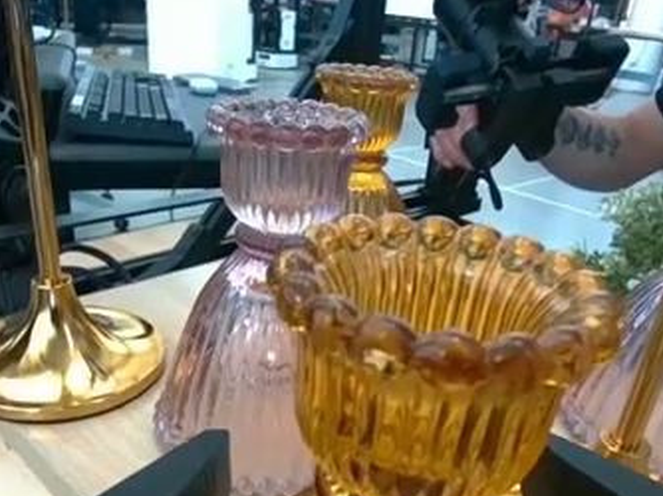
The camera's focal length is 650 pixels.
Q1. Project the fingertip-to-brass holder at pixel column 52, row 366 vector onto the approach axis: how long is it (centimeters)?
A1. around 8.6 cm

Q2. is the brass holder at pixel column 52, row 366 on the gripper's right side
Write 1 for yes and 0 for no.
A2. 0

